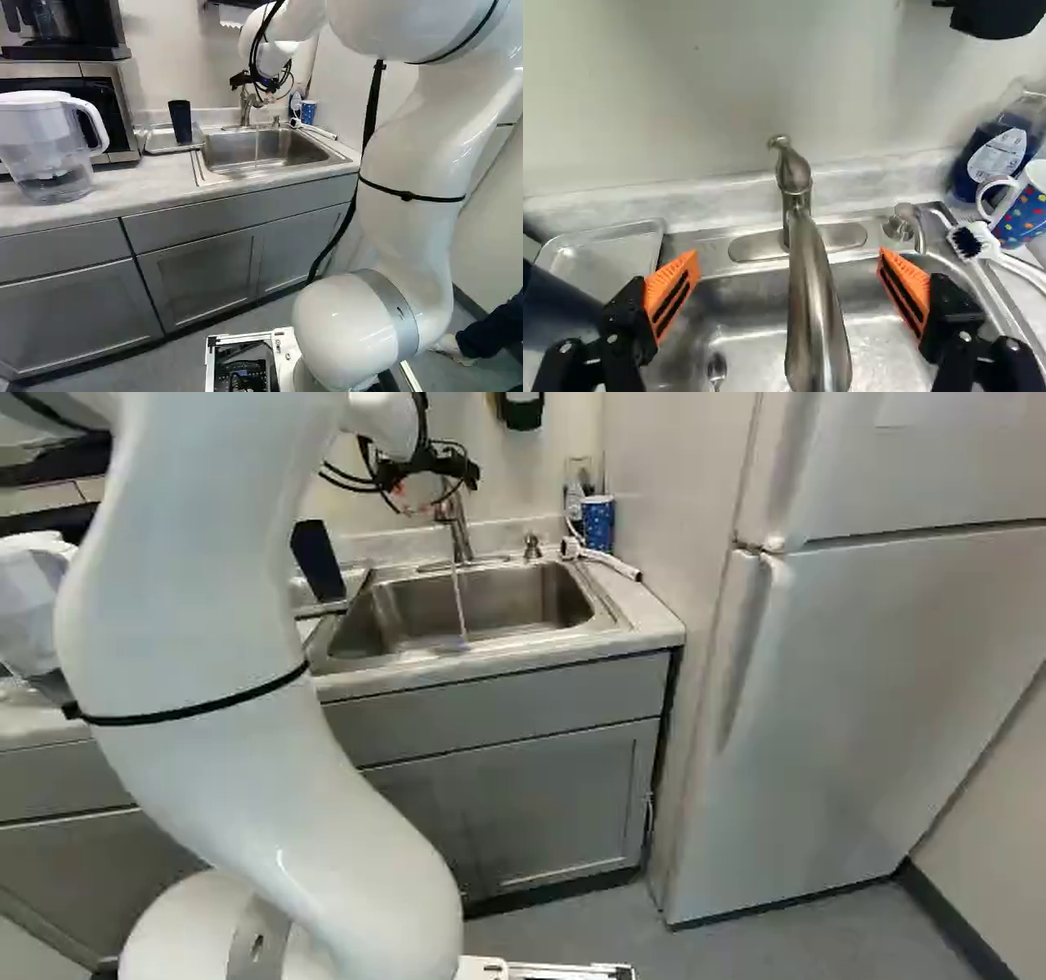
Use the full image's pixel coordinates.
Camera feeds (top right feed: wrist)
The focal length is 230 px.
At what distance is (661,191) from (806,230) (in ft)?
1.050

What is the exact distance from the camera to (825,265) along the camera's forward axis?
0.611 ft

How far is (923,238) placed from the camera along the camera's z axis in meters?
0.341

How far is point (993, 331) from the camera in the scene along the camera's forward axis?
0.321 meters

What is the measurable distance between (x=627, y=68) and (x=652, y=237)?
0.982 ft

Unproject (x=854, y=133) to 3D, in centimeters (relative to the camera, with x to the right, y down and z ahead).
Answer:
(12.1, -10.7, 39.4)

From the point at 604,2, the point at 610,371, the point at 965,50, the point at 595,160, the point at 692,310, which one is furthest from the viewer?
the point at 692,310

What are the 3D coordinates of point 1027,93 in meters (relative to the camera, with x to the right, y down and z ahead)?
(0.336, -0.142, 0.306)

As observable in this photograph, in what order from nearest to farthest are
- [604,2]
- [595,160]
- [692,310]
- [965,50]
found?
[604,2], [965,50], [595,160], [692,310]

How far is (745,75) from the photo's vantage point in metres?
0.308

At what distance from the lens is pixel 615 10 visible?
244 millimetres

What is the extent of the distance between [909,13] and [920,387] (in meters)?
0.629

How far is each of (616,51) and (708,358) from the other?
0.556 metres

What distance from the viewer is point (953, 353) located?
94 mm

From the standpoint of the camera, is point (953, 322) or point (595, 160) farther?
point (595, 160)

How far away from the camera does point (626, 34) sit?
0.261 m

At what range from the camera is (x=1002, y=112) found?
34.8 centimetres

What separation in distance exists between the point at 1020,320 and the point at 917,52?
41.3 cm

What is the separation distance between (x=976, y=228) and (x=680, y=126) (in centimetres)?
49.8

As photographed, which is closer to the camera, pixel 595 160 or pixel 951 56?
pixel 951 56

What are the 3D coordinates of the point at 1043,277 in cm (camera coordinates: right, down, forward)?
(39.8, 12.6, 33.3)

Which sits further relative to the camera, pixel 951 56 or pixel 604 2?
pixel 951 56

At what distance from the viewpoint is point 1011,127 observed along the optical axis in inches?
13.06
